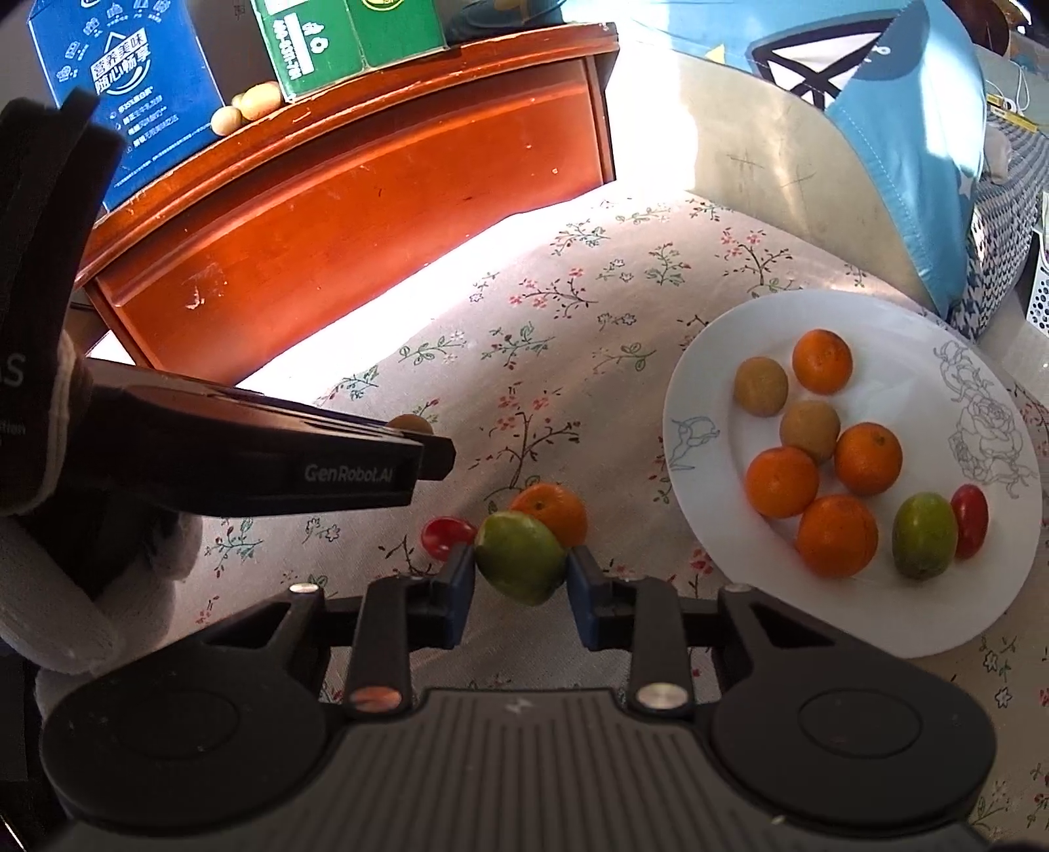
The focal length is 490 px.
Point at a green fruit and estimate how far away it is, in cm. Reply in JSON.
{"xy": [518, 554], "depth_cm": 13.1}
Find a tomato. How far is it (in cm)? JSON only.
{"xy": [453, 527], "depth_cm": 20.2}
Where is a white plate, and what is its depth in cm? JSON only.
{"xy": [919, 383], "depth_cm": 19.2}
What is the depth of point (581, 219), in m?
0.371
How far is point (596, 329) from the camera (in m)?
0.282
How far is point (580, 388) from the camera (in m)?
0.250
